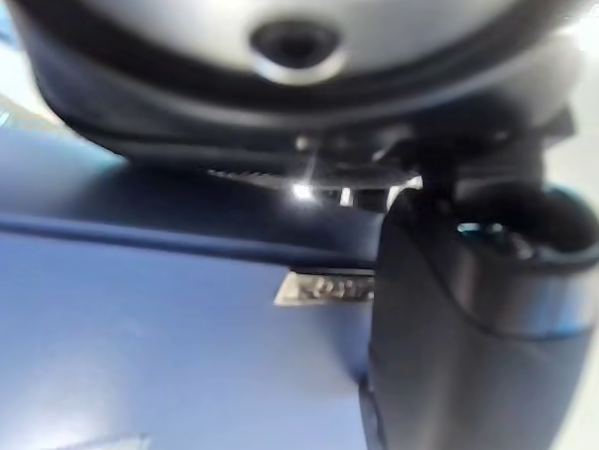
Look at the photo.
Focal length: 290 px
Is the spot at pixel [105, 439] out past 2 inches from the camera?
a. No
b. Yes
Answer: b.
How far away from the viewer does the spot at pixel [87, 317] sit?
a. 2.5 inches
b. 0.6 inches
c. 5.0 inches
d. 1.2 inches
Answer: a.
The spot at pixel [67, 391] is how far from the camera?
a. 1.2 inches
b. 2.6 inches
Answer: b.
Under 5 inches from the camera, the spot at pixel [330, 327]?
a. No
b. Yes
Answer: b.
Tell me how far into the scene the spot at pixel [333, 215] sits, measured from the camera.
a. 7.4 inches
b. 3.4 inches
Answer: b.
